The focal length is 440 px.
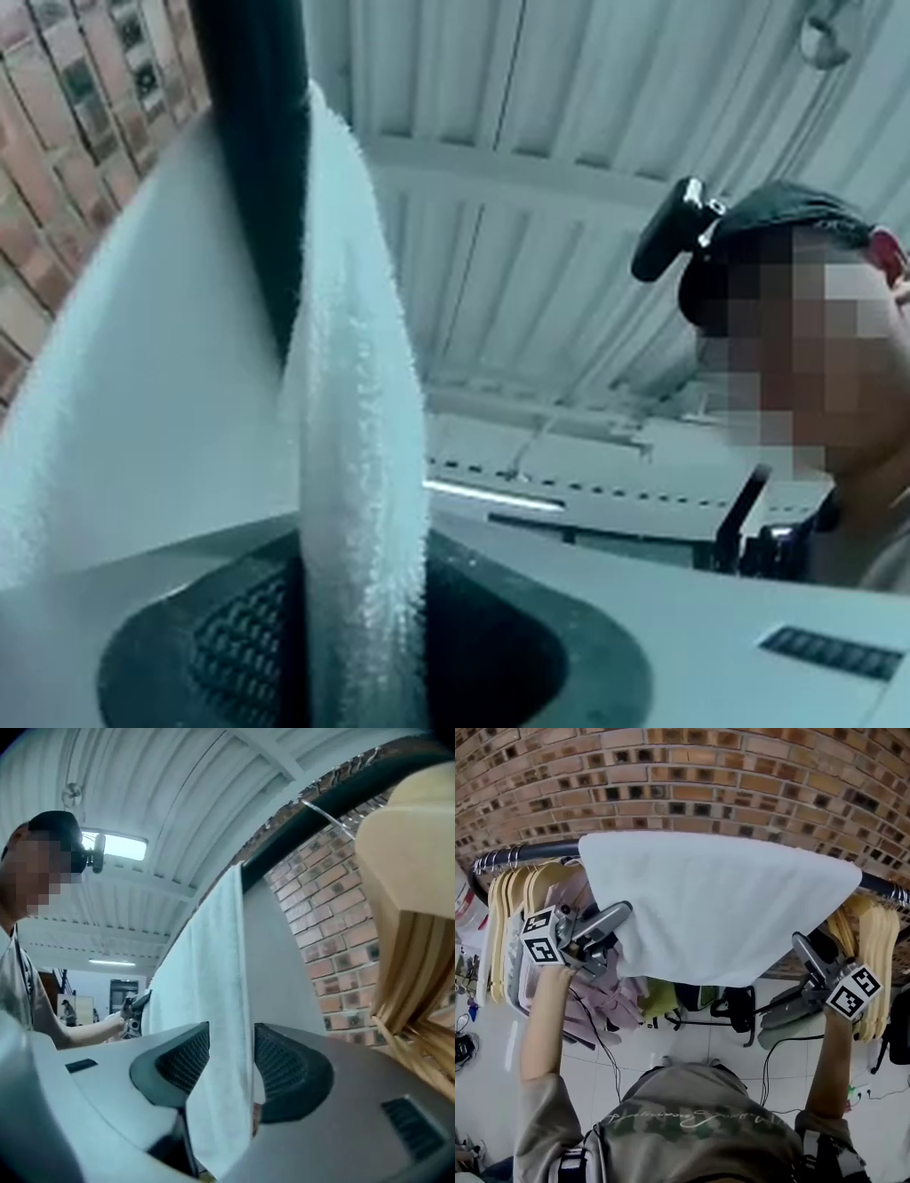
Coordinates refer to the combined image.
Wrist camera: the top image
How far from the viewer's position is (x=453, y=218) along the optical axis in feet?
6.041

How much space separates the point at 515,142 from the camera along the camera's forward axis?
59.70 inches

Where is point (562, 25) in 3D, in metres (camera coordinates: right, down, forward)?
(0.376, -1.005, 1.134)

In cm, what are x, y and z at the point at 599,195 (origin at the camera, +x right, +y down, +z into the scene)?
(53.2, -57.9, 151.1)

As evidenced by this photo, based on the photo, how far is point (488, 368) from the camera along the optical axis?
111.29 inches

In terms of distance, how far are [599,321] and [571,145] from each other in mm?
1052

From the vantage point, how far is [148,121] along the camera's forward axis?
479 mm

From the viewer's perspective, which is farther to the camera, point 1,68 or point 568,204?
point 568,204

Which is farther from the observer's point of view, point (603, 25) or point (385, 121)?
point (385, 121)

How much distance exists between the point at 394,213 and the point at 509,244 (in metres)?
0.527

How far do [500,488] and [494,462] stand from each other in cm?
31.5

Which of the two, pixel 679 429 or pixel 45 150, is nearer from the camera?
pixel 45 150

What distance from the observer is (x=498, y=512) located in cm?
427.6

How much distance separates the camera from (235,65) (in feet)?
0.257

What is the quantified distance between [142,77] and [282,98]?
61.8cm

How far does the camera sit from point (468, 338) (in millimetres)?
2579

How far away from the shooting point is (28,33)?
23.9cm
